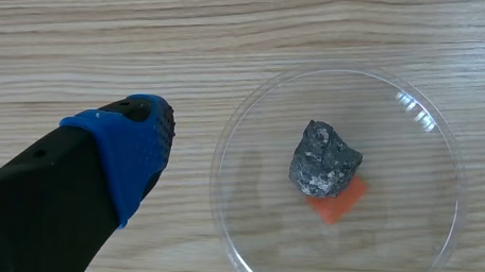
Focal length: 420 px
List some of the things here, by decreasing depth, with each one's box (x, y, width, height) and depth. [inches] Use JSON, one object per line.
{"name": "orange square piece", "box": [305, 175, 63, 49], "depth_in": 6.4}
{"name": "dark gray rock", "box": [289, 121, 74, 77], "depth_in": 6.1}

